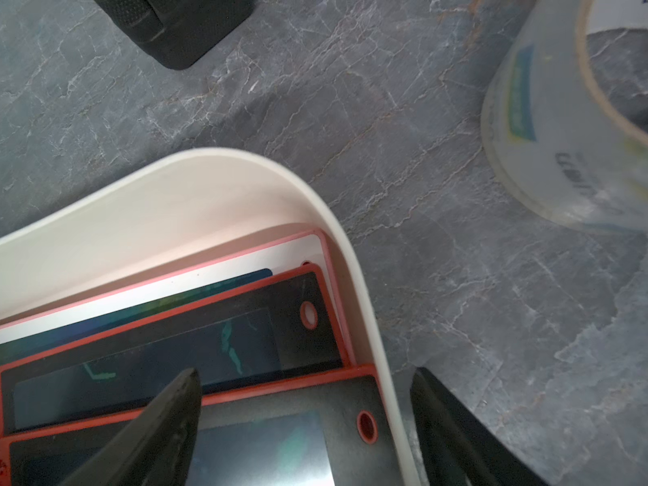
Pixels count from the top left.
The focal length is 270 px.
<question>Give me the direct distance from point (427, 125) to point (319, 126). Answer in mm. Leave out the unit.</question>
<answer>58</answer>
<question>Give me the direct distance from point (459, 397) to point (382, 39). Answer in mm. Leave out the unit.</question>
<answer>177</answer>
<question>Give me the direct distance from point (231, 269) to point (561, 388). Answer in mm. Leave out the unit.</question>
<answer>154</answer>
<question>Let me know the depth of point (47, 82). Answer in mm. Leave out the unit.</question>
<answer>207</answer>
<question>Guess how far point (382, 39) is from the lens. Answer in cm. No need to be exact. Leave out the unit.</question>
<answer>15</answer>
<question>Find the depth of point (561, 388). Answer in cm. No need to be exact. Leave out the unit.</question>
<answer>12</answer>
